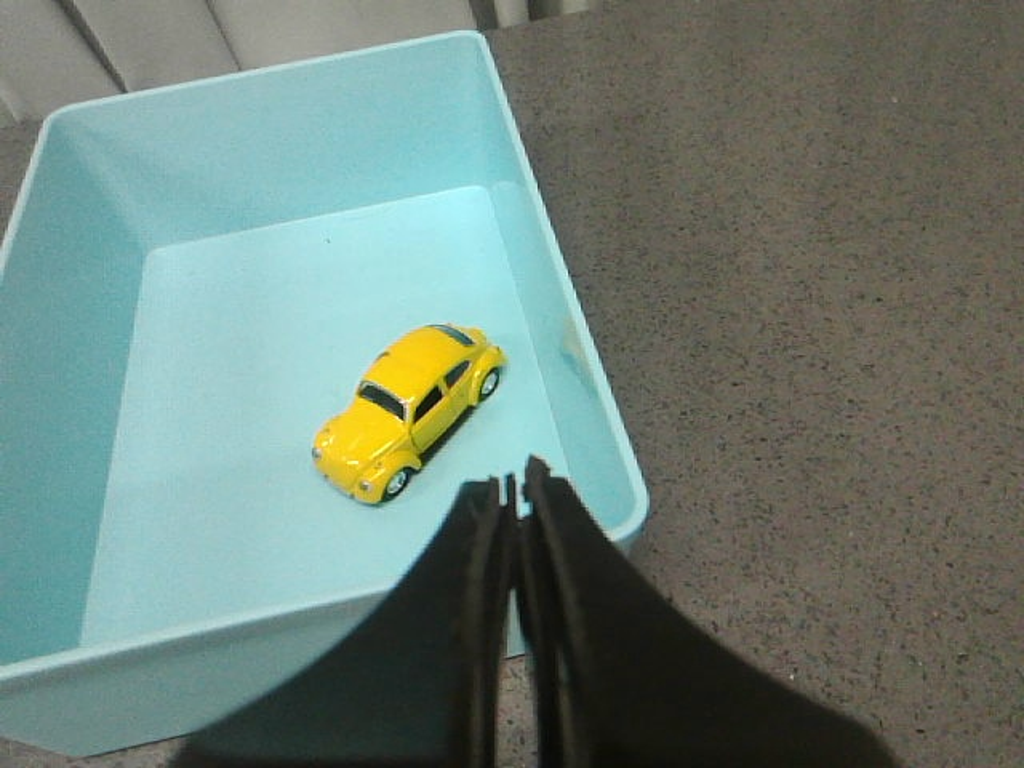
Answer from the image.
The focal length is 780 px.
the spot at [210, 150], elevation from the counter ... 6.7cm
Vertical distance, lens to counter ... 32.1cm
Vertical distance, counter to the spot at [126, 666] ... 9.2cm
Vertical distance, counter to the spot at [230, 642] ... 9.2cm
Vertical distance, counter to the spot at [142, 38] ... 6.3cm
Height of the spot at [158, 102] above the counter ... 10.1cm
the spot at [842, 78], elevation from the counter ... 0.0cm
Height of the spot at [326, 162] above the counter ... 4.4cm
